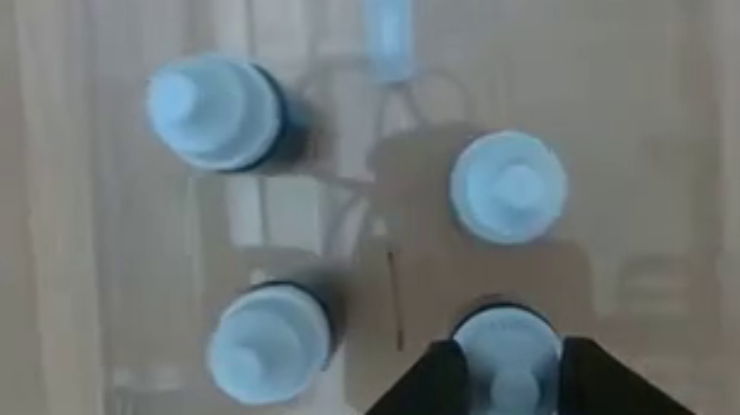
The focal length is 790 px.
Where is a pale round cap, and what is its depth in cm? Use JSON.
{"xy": [217, 107], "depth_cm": 11.3}
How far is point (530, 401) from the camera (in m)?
0.103
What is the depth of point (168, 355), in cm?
15.9
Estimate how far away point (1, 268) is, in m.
0.158
